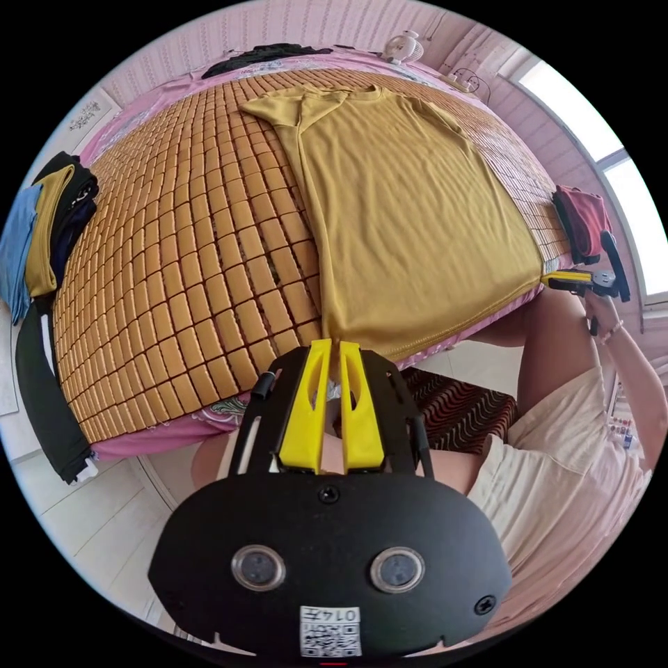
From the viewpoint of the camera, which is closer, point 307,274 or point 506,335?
point 307,274

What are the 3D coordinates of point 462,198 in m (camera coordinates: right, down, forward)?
(0.241, -0.274, 0.269)

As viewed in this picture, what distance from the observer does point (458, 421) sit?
365mm

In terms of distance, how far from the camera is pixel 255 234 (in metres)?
0.21

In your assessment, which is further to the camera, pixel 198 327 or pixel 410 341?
pixel 410 341

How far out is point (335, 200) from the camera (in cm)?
22.8

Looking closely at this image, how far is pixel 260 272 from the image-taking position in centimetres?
21.1

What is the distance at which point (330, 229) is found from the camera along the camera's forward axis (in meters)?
0.23

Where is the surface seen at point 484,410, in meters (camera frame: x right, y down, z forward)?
(0.318, 0.148, 0.336)

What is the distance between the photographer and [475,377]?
3.739ft

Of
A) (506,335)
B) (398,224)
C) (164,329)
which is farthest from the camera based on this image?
(506,335)

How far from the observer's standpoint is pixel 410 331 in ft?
0.80

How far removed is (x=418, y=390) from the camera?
1.902 feet

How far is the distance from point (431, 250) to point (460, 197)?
0.580ft

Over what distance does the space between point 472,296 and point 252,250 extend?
0.32m

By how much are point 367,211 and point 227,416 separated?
33.0 centimetres

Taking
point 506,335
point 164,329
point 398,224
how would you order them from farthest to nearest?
point 506,335, point 398,224, point 164,329

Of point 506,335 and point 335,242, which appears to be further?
point 506,335

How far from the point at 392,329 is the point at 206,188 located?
0.34 metres

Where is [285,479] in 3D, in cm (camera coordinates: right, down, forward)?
(-1.5, 4.2, 5.0)

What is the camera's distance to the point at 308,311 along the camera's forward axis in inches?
8.54

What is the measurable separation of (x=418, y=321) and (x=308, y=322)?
0.461 ft

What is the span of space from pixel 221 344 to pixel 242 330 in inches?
1.27
